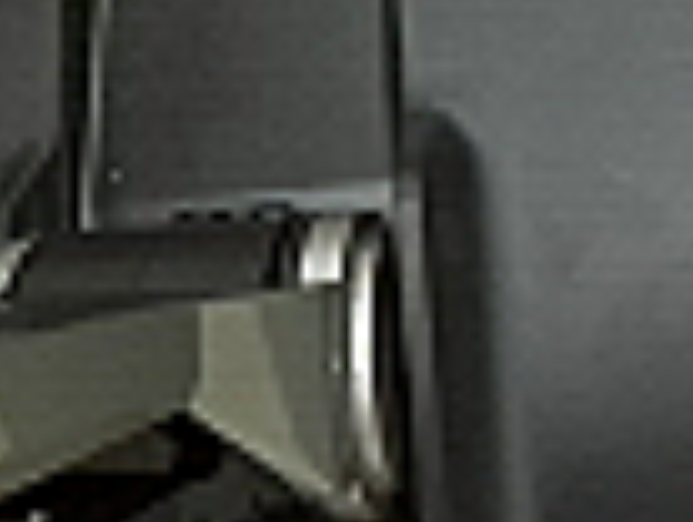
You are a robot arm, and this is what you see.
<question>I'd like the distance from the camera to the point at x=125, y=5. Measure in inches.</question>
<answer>roughly 19.9 in</answer>
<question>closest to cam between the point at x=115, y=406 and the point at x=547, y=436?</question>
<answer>the point at x=115, y=406</answer>
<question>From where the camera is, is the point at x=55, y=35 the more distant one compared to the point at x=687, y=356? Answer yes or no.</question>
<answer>yes</answer>
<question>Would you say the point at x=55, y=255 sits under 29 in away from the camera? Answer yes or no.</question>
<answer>yes</answer>
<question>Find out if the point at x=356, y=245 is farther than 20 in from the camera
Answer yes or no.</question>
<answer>no</answer>
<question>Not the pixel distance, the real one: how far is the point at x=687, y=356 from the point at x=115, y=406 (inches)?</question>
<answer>roughly 9.9 in</answer>
